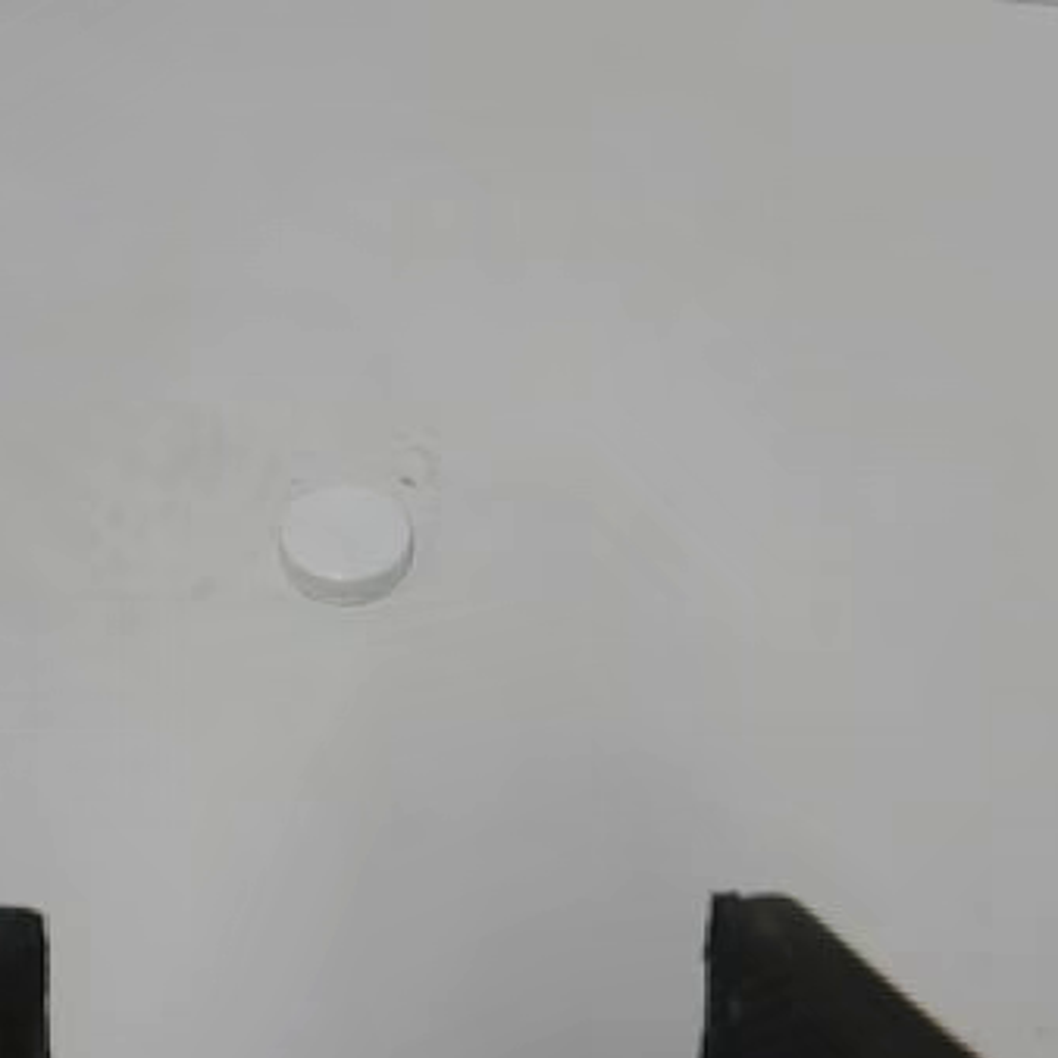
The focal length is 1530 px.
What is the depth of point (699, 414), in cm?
46.6
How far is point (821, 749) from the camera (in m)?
0.396
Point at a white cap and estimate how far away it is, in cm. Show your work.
Position in the image: (345, 539)
Opposite edges: (283, 544), (411, 544)
Size in the image = 411 - 283 = 128 px
Physical size ≈ 3.6 cm
Depth = focal length × physical size / size in the image = 1530 × 3.6 / 128 = 43.0 cm
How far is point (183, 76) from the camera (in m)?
0.555
